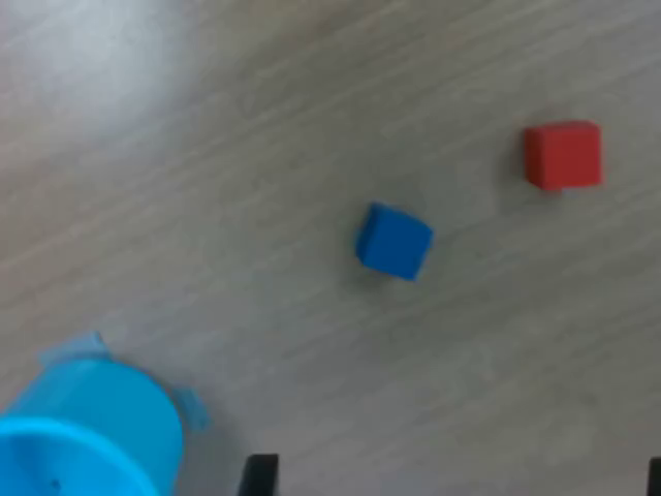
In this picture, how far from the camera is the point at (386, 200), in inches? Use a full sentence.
In camera coordinates, the point at (386, 200) has a depth of 11.7 in.

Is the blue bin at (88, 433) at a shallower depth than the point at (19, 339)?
Yes

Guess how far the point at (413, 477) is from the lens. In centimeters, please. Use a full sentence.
The distance between the lens and the point at (413, 477) is 33.4 cm.

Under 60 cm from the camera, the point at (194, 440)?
Yes

